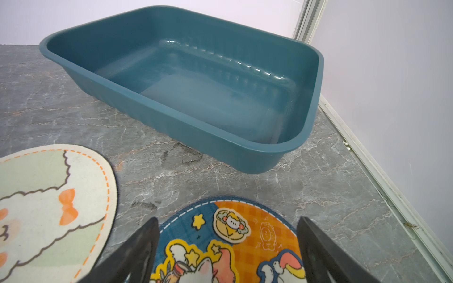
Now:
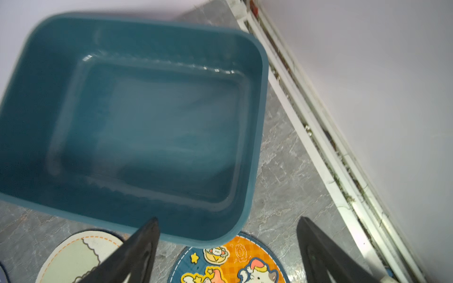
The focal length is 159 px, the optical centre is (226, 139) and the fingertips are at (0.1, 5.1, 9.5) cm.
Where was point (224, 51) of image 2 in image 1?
[282, 58]
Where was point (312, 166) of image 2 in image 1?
[358, 167]
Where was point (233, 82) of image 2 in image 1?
[278, 86]
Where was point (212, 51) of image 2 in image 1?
[272, 57]
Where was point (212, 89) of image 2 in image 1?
[258, 87]
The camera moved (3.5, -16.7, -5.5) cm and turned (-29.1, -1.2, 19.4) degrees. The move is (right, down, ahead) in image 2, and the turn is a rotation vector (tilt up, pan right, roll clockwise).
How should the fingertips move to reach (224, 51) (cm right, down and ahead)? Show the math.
In image 1: (282, 58)
Lens distortion: small
Corrected for the turn = (282, 58) rotated by (29.1, 1.2, -19.4) degrees = (254, -129)
Shift in y = -129 − 51 = -180 px
Pixels from centre = -129 − 139 = -268 px
Depth = (focal length × move down − pixels from centre × move ahead) ÷ shift = (159 × (-16.7) − (-268) × (-5.5)) ÷ (-180) = (-2655.3 − 1474) ÷ (-180) = -4129.3 ÷ (-180) = 22.9 cm
Right of the camera ≈ -0.3 cm
Down from the camera ≈ -11.8 cm
Offset = (right, down, depth) − fingertips = (-0.3, -11.8, 22.9) − (0.1, 5.1, 9.5) = (-0.4, -16.9, 13.4) cm
Would the fingertips close on that exact spot? no
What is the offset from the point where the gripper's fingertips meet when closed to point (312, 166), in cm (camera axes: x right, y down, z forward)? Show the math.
In image 1: (358, 167)
Lens distortion: small
Corrected for the turn = (358, 167) rotated by (29.1, 1.2, -19.4) degrees = (368, 30)
Shift in y = 30 − 166 = -136 px
Pixels from centre = 30 − 139 = -109 px
Depth = (focal length × move down − pixels from centre × move ahead) ÷ shift = (159 × (-16.7) − (-109) × (-5.5)) ÷ (-136) = (-2655.3 − 599.5) ÷ (-136) = -3254.8 ÷ (-136) = 23.9 cm
Right of the camera ≈ 12.9 cm
Down from the camera ≈ 3.9 cm
Offset = (right, down, depth) − fingertips = (12.9, 3.9, 23.9) − (0.1, 5.1, 9.5) = (12.8, -1.2, 14.4) cm
Would the fingertips close on that exact spot? no
